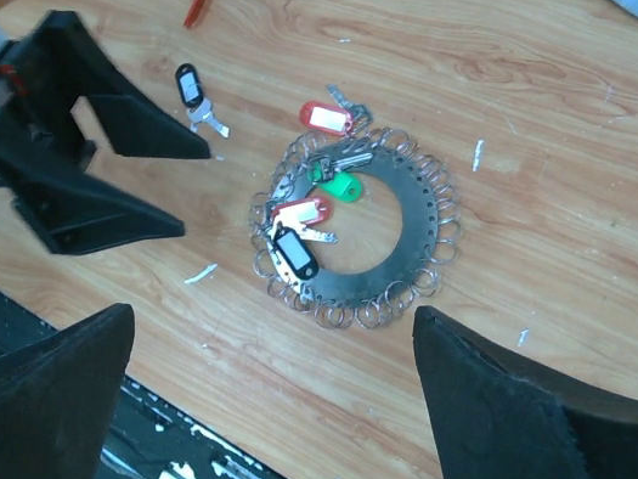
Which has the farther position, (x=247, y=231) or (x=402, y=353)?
(x=247, y=231)

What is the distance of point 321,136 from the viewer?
1.355 ft

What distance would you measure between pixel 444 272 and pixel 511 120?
0.131 meters

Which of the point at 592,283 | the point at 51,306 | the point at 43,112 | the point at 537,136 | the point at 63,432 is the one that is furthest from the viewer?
the point at 51,306

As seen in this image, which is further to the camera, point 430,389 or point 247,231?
point 247,231

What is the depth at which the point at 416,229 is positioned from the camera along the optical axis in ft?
1.237

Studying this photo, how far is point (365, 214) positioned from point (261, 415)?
0.184m

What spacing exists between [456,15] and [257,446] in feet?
1.291

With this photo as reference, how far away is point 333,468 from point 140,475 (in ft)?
0.553

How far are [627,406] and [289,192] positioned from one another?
13.51 inches

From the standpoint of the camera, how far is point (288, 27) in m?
0.442

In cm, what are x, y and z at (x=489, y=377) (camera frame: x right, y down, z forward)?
(3.4, 2.8, 9.5)

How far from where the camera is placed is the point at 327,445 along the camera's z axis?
36.2cm

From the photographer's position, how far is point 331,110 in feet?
1.357

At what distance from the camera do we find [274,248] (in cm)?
39.3

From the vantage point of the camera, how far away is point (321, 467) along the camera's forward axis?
35.9 cm

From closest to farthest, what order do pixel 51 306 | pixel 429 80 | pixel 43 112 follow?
pixel 43 112
pixel 429 80
pixel 51 306

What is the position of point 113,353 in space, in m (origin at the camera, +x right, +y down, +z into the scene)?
(-0.058, 0.032, 0.129)

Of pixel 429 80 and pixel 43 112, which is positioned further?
pixel 429 80

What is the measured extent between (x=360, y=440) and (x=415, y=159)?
225 millimetres

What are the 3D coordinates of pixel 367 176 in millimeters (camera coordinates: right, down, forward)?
(40, -52, 397)

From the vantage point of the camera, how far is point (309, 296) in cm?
38.0

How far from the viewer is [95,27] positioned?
1.617ft
